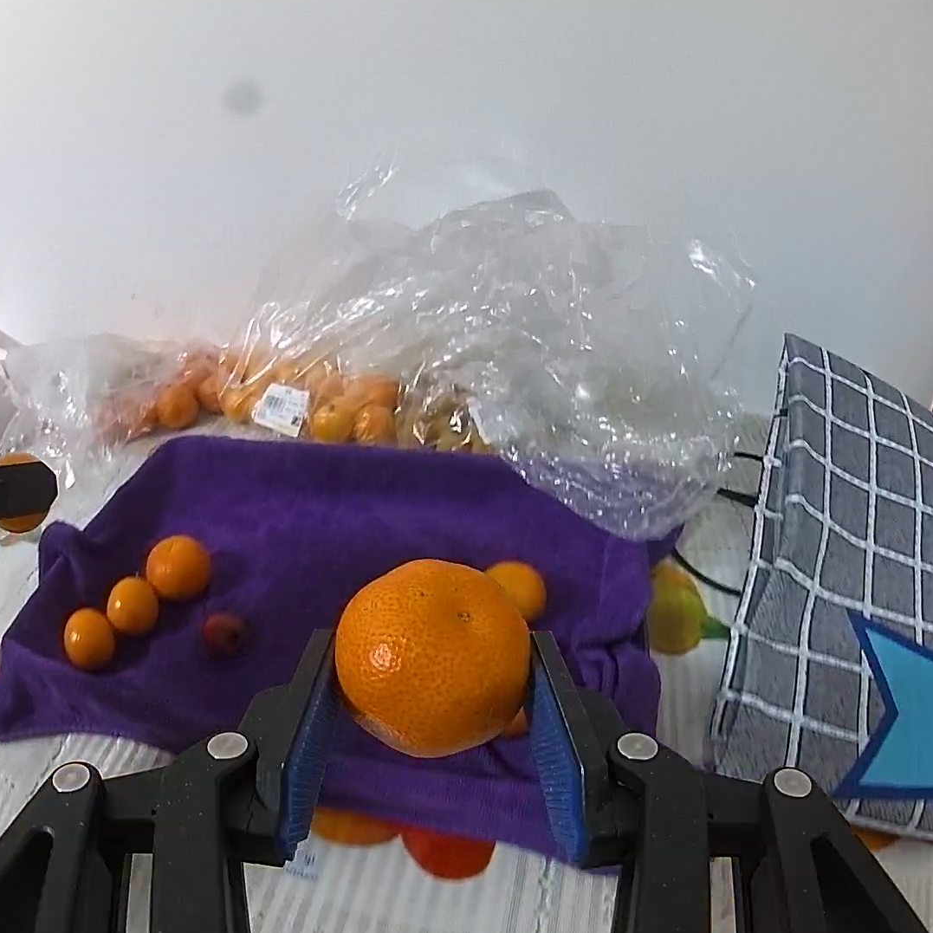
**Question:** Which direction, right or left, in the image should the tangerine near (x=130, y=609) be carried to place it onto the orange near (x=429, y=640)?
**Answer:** right

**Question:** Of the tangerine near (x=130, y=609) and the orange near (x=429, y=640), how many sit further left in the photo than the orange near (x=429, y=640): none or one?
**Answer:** one

